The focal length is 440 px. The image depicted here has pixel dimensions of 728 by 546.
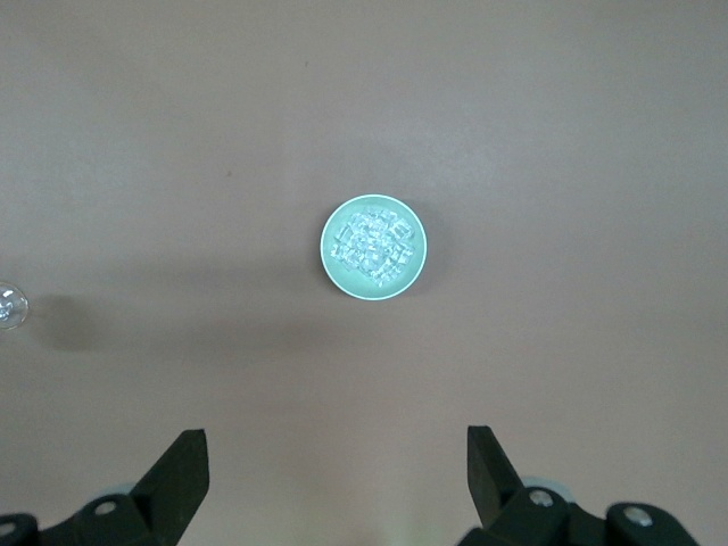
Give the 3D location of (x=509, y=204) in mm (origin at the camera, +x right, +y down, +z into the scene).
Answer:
(194, -96, 600)

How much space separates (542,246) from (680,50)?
0.30 meters

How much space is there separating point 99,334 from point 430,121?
0.55 m

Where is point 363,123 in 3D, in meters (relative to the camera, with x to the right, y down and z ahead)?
(-0.004, -0.201, 0.582)

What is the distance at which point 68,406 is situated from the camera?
0.64 m

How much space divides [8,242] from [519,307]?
719 millimetres

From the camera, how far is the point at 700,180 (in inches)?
23.43

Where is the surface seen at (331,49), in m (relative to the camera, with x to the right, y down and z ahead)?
(-0.045, -0.292, 0.566)

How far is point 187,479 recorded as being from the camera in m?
0.13

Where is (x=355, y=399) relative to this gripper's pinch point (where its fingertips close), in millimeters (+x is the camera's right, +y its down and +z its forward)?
(-6, 123, 481)

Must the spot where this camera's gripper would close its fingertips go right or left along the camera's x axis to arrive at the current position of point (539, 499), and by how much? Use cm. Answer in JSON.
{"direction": "right", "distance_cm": 5.1}

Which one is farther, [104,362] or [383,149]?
[104,362]

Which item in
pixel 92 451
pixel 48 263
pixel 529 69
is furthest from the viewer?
pixel 92 451

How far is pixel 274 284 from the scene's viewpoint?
61.6 centimetres

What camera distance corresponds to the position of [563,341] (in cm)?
63.1

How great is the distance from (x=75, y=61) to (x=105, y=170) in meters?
0.14

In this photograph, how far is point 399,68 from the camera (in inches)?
22.47

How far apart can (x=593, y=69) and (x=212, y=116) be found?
1.657 ft

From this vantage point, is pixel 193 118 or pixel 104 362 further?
pixel 104 362

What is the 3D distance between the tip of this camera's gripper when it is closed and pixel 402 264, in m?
0.43

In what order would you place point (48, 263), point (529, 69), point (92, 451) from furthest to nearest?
point (92, 451), point (48, 263), point (529, 69)

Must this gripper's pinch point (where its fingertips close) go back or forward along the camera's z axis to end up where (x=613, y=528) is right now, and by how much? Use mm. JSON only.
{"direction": "back", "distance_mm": 70}

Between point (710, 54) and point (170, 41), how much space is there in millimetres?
701

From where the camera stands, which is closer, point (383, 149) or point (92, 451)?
point (383, 149)

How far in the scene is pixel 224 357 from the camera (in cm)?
63.3

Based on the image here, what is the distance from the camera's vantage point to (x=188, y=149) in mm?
586

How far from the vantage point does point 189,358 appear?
2.076ft
